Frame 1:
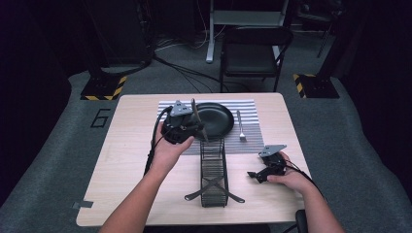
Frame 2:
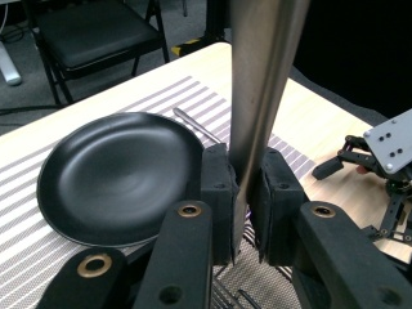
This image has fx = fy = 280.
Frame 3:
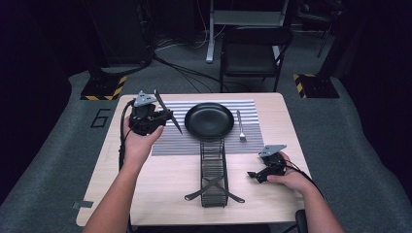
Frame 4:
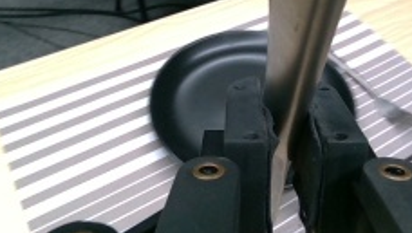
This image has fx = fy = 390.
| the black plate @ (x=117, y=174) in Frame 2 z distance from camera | 14.7 inches. |
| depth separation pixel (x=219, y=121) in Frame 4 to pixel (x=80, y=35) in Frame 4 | 41.3 inches. |
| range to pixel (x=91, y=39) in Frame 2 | 39.4 inches. |
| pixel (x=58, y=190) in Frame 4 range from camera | 14.7 inches. |
